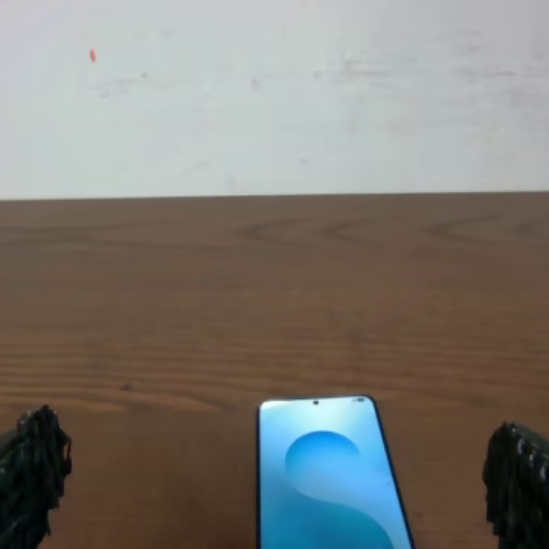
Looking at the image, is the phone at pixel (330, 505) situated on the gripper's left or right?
right
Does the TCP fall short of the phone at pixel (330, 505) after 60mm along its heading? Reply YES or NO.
YES
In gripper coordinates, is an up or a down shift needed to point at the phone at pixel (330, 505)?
down
